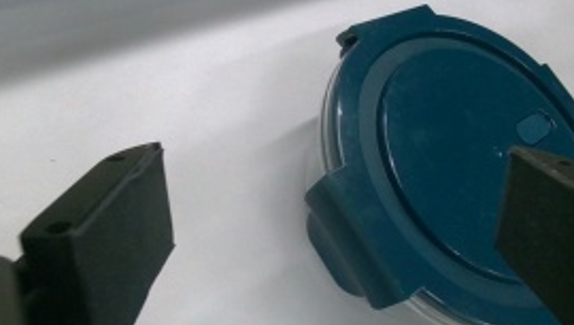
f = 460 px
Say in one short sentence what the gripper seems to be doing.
The open gripper seems to be approaching a lidded container, perhaps to grasp it.
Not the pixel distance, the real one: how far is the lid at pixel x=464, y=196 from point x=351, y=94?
about 5.8 centimetres
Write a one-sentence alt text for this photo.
A round container with a dark teal clip-on lid sits on a white surface between two black gripper fingers.
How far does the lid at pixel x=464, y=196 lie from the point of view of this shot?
about 17.4 centimetres
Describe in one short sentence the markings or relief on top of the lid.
The lid has a raised circular ridge and a small rounded tab shape near one side.
